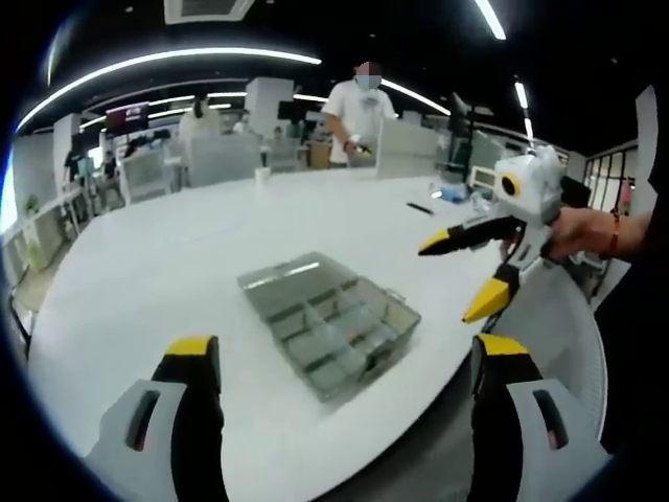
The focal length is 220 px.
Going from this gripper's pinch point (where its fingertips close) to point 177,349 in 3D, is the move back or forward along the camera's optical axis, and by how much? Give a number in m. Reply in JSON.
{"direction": "back", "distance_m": 0.054}

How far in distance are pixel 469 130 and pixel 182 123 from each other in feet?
9.449

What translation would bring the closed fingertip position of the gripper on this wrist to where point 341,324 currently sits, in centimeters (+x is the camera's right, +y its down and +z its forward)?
(-0.1, 6.6, 18.3)

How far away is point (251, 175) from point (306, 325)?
123.5 centimetres

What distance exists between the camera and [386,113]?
1584 millimetres

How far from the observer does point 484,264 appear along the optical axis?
48.6cm

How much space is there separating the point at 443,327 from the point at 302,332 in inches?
8.46

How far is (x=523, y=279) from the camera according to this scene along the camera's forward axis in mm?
149

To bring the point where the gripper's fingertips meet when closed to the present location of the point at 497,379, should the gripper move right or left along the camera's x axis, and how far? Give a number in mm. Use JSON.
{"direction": "right", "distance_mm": 60}

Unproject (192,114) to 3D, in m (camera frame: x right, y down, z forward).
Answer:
(-1.527, -1.305, 1.573)

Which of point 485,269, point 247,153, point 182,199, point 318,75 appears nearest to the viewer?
point 485,269

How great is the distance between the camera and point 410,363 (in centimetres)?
25.2

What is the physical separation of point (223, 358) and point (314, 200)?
0.646 m

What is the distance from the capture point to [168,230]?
0.502 metres

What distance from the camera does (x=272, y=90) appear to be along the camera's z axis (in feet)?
13.528

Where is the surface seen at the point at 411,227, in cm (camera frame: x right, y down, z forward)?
(20.2, -4.9, 64.5)

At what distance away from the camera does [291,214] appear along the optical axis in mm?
658

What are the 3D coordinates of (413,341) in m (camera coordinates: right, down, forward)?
(0.099, 0.139, 0.285)

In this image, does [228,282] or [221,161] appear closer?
[228,282]

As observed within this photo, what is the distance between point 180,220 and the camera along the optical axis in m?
0.572

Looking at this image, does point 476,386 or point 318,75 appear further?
point 318,75

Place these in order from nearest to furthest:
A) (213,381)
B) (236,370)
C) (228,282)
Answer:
1. (213,381)
2. (236,370)
3. (228,282)

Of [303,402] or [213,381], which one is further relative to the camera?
[303,402]

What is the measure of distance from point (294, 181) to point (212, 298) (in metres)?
0.830

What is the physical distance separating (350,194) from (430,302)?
25.42 inches

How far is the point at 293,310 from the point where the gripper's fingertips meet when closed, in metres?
0.163

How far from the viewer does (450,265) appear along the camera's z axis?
0.474m
